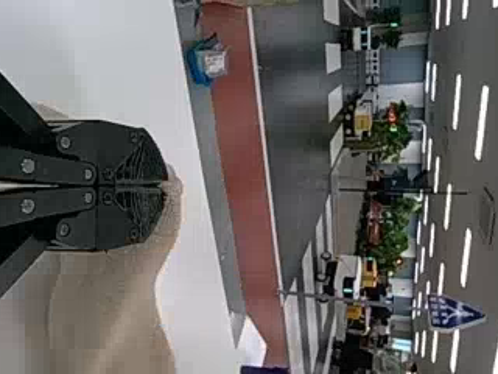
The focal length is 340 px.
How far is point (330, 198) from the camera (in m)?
6.784
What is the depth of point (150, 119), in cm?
49.9
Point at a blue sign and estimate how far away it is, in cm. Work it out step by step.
Position in the image: (453, 315)
Endpoints: (430, 313), (481, 313)
Span in the image = 481 − 430 = 51 px
Physical span ≈ 44.8 cm
Distance from the camera = focal length × physical span / span in the image = 340 × 44.8 / 51 = 298.7 cm
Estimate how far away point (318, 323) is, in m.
5.690
